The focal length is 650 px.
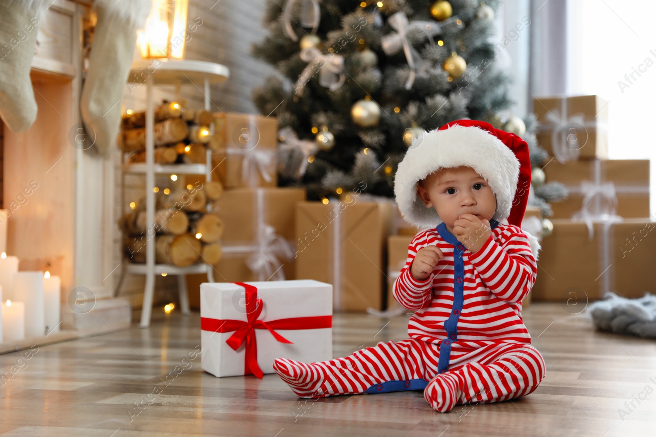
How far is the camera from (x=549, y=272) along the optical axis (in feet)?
9.17

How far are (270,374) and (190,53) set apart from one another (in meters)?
1.84

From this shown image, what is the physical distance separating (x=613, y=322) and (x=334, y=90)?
1371 mm

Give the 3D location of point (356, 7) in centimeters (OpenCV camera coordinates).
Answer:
(13, -92, 281)

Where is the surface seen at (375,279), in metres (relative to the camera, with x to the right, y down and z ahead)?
(0.18, 0.24, 2.50)

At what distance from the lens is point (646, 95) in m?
2.99

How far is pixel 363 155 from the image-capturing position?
2598 mm

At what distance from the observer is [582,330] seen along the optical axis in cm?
208

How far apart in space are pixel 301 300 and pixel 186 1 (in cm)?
138

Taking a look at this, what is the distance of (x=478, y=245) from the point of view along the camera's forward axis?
119 cm

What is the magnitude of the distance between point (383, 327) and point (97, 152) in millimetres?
1110

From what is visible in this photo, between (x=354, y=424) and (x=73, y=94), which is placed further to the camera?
(x=73, y=94)

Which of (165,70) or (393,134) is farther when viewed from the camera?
(393,134)

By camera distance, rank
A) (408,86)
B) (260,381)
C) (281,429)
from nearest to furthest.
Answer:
(281,429), (260,381), (408,86)

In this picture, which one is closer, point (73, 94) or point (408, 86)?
point (73, 94)

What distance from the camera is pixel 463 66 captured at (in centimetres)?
264

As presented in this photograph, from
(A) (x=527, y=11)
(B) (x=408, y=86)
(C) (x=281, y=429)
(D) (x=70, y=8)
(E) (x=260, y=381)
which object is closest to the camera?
(C) (x=281, y=429)

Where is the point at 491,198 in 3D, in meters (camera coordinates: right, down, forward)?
(0.31, -0.04, 1.24)

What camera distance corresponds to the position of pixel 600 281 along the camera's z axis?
9.06 feet

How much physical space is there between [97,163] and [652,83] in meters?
2.43

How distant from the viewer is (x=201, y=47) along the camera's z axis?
9.78ft

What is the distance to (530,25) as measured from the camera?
366cm

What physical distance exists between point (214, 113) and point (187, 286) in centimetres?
73
